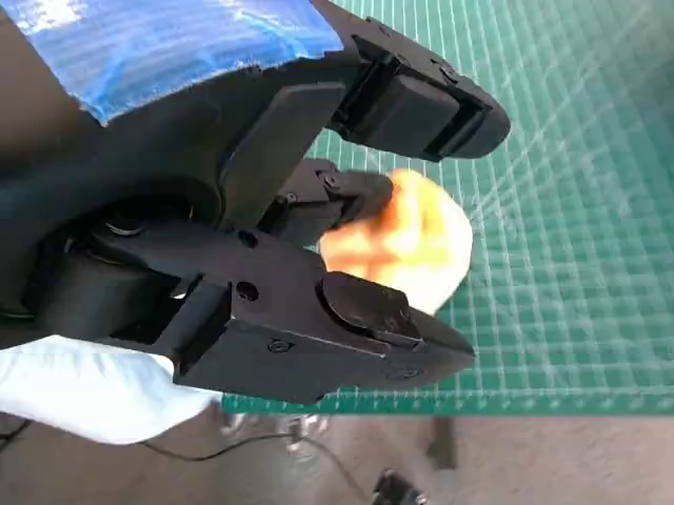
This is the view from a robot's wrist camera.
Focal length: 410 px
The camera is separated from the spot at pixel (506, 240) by 21.6cm.
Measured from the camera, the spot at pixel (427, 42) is 32.0cm away.
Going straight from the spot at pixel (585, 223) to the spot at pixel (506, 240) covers 3.8cm.
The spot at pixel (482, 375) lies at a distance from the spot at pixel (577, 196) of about 10.7cm.
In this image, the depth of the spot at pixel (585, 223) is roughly 20.6cm.
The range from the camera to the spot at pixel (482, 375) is 18.9cm.
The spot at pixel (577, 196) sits 21.5cm from the camera.
